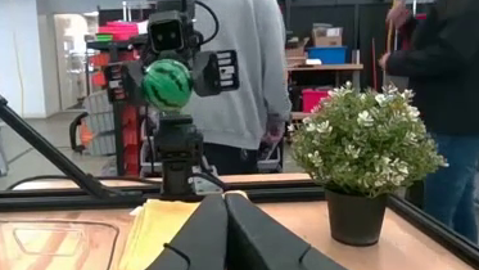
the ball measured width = 5.7 centimeters
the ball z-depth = 47.6 centimeters
